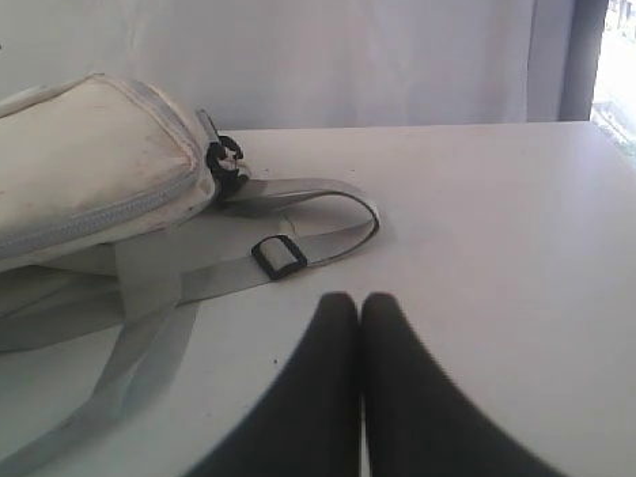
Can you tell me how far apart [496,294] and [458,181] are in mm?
180

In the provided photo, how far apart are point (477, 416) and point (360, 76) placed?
2.348ft

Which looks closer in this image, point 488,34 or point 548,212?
point 548,212

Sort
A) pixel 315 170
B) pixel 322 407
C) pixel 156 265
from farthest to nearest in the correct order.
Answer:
pixel 315 170
pixel 156 265
pixel 322 407

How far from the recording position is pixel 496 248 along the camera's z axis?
52.4 centimetres

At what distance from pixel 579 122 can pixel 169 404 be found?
1.840ft

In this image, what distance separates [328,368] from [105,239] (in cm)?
37.7

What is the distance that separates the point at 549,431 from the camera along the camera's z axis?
1.210 feet

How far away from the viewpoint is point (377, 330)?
105 millimetres

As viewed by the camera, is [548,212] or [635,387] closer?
[635,387]

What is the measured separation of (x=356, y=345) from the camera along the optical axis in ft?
0.337

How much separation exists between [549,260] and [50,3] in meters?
0.581

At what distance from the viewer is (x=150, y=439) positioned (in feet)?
1.230

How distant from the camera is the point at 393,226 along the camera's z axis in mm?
558

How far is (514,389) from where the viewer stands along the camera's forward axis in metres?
0.395

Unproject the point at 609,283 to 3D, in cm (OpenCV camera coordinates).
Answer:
(20.9, 3.2, 48.0)

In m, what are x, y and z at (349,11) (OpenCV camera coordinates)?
(0.035, -0.253, 0.729)

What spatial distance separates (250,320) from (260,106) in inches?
15.22

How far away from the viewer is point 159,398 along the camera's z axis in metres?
0.400

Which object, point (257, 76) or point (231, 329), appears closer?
point (231, 329)

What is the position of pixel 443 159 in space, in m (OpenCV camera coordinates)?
(0.127, -0.080, 0.671)

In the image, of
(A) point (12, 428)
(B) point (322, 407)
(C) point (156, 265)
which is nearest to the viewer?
(B) point (322, 407)

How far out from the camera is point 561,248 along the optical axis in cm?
52.3
